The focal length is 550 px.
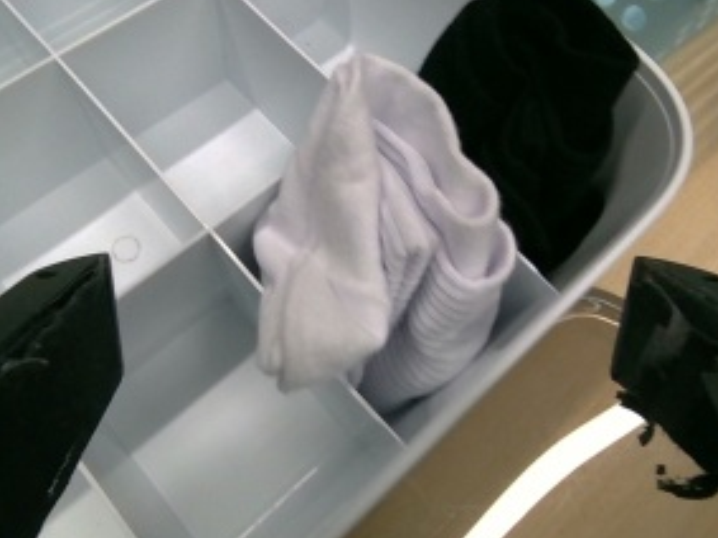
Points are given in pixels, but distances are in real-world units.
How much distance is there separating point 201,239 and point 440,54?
89mm

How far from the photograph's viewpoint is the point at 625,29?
23.0 centimetres

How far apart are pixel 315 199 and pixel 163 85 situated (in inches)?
4.25

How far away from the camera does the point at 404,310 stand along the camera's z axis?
150mm

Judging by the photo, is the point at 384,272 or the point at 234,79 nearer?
the point at 384,272

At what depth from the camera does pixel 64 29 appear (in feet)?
0.78

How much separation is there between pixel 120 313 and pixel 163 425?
0.173 ft

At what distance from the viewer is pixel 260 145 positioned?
227 millimetres

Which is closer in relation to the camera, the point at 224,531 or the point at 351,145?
the point at 351,145

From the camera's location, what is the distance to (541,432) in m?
0.20

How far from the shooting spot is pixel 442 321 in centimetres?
14.7

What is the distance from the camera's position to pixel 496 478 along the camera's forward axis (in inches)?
7.44

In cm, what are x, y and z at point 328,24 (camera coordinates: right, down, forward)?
(-1.4, -11.0, 24.9)

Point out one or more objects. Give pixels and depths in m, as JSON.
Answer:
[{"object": "rolled black fabric sock", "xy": [534, 90], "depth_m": 0.165}, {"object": "rolled white ribbed sock", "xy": [381, 262], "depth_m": 0.137}]

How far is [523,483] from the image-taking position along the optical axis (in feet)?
0.62

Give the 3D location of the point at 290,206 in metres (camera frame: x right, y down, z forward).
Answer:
(-0.019, -0.017, 0.152)

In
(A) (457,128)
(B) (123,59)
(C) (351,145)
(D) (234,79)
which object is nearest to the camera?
(C) (351,145)

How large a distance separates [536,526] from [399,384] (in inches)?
2.94
